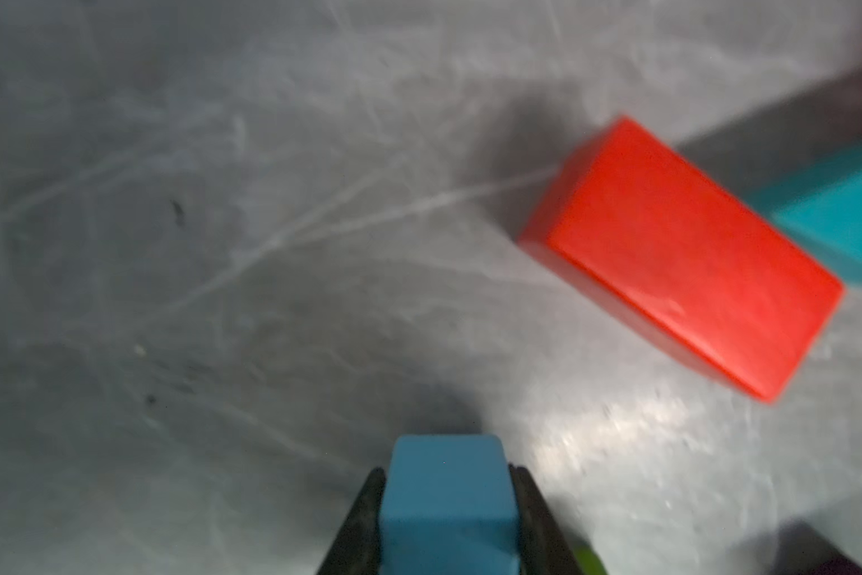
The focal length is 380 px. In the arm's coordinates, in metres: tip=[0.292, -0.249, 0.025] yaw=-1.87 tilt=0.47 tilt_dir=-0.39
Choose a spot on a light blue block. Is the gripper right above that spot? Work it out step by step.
Light blue block: at (449, 511)
Spot straight below the gripper: (461, 485)
Offset right in the image ~ -0.004 m
Offset up in the image ~ 0.008 m (as if seen from straight overhead; perspective puts the point's pixel below the landing spot)
Image right, in the arm's axes = (cos(yaw), sin(yaw)) = (cos(-1.87), sin(-1.87)) = (-0.295, -0.956)
Image up, in the arm's axes = (-sin(yaw), cos(yaw)) = (0.956, -0.295)
Move = offset right * image right + offset up * image up = -0.004 * (-0.295, -0.956) + 0.008 * (0.956, -0.295) = (0.009, 0.001) m
Target = tip + move = (0.292, -0.249) + (0.009, 0.001) = (0.301, -0.248) m
Distance to move = sqrt(0.009**2 + 0.001**2) = 0.009 m
Lined up (within 0.02 m)? 0.009 < 0.02, so yes
